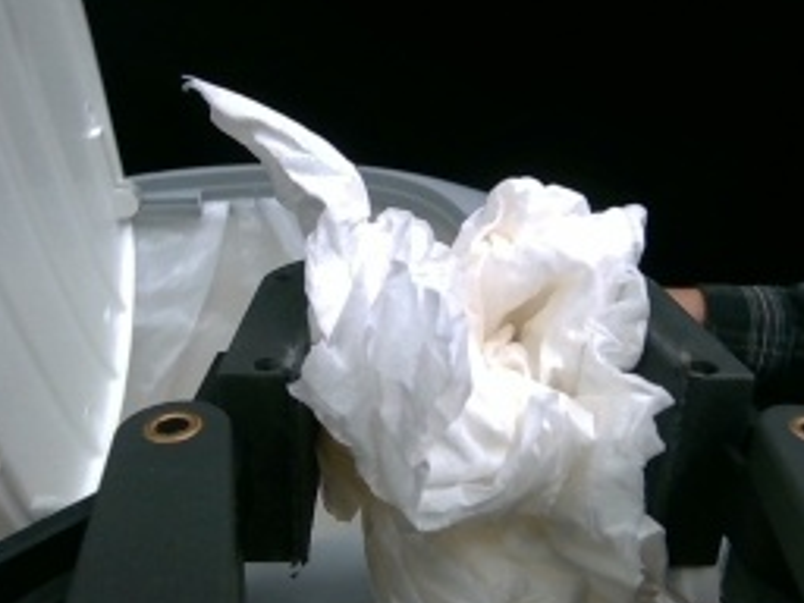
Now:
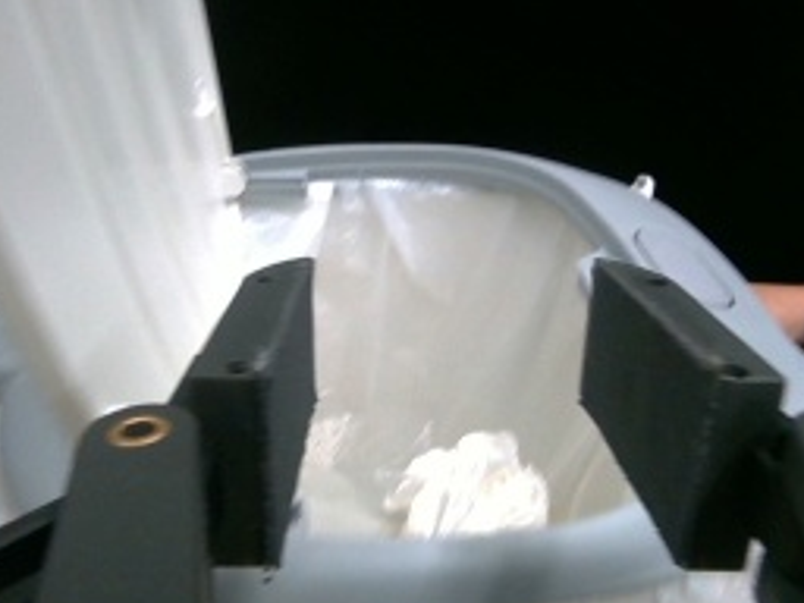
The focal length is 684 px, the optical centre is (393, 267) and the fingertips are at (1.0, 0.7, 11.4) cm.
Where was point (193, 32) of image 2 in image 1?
[80, 58]
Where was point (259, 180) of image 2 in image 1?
[152, 201]
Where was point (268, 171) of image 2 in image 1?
[161, 192]
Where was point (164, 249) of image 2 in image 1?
[49, 274]
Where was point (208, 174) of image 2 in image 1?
[100, 196]
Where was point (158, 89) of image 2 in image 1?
[39, 112]
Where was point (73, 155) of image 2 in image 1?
out of view
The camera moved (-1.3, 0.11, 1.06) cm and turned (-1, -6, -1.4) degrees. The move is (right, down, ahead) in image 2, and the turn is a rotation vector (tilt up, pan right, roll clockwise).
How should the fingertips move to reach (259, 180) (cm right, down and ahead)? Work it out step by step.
In image 1: (152, 201)
Lens distortion: small
Corrected for the turn = (152, 201) rotated by (1, 6, 1.4) degrees = (231, 186)
Parallax in x = 231 - 259 = -28 px
Pixels from centre = 231 - 393 = -162 px
Depth = (focal length × move right - pixels from centre × move ahead) / parallax = (684 × (-1.3) - (-162) × 1.06) / (-28) = (-889.2 - (-171.72)) / (-28) = -717.48 / (-28) = 25.6 cm
Right of the camera = (x - centre x) × depth / focal length = (259 - 393) × 25.6 / 684 = -5.0 cm
Down from the camera = (y - centre y) × depth / focal length = (180 - 267) × 25.6 / 684 = -3.3 cm
Offset = (right, down, depth) - fingertips = (-5.0, -3.3, 25.6) - (1.0, 0.7, 11.4) = (-6.0, -4.0, 14.2) cm
Would closing now pinch that exact spot? no
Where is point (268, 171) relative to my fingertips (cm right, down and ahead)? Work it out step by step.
In image 1: (161, 192)
Lens distortion: small
Corrected for the turn = (161, 192) rotated by (1, 6, 1.4) degrees = (240, 178)
Parallax in x = 240 - 268 = -28 px
Pixels from centre = 240 - 393 = -153 px
Depth = (focal length × move right - pixels from centre × move ahead) / parallax = (684 × (-1.3) - (-153) × 1.06) / (-28) = (-889.2 - (-162.18)) / (-28) = -727.02 / (-28) = 26.0 cm
Right of the camera = (x - centre x) × depth / focal length = (268 - 393) × 26.0 / 684 = -4.8 cm
Down from the camera = (y - centre y) × depth / focal length = (171 - 267) × 26.0 / 684 = -3.6 cm
Offset = (right, down, depth) - fingertips = (-4.8, -3.6, 26.0) - (1.0, 0.7, 11.4) = (-5.8, -4.3, 14.6) cm
Would closing now pinch that exact spot? no
